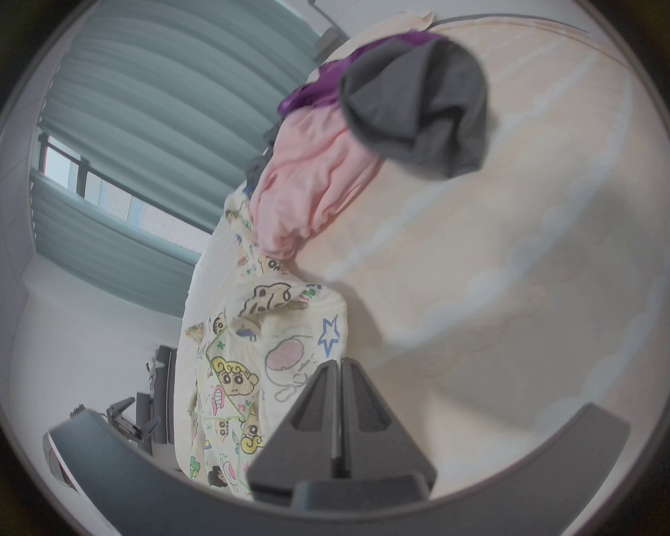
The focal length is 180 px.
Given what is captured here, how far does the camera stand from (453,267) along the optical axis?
0.299 feet

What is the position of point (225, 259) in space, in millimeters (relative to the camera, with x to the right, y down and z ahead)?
(-321, -28, 481)

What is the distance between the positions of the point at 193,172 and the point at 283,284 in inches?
61.78

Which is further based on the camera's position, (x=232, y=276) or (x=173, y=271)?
(x=173, y=271)

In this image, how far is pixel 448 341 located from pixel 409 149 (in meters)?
0.114

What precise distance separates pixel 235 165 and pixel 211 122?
36.6cm

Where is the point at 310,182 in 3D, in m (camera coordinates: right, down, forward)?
(-0.023, -0.083, 0.165)

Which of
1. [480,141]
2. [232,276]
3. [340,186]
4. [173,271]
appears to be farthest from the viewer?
[173,271]

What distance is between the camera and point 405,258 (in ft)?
0.377

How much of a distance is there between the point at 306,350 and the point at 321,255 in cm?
9.1

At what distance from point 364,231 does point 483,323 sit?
0.109 metres

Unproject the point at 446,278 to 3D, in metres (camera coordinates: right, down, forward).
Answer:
(0.064, 0.005, 0.092)

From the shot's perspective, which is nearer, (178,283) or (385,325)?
(385,325)

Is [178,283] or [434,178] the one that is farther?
[178,283]

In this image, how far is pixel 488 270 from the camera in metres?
0.077

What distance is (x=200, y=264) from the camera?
1.021 m

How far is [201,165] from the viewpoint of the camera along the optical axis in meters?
1.039

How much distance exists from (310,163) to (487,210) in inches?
6.36

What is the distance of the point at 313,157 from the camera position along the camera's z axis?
17.1 centimetres

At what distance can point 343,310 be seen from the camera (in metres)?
0.115

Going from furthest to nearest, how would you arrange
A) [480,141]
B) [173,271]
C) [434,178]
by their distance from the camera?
[173,271] → [434,178] → [480,141]

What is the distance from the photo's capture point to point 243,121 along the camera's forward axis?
3.096 ft

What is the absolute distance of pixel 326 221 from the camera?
182 millimetres
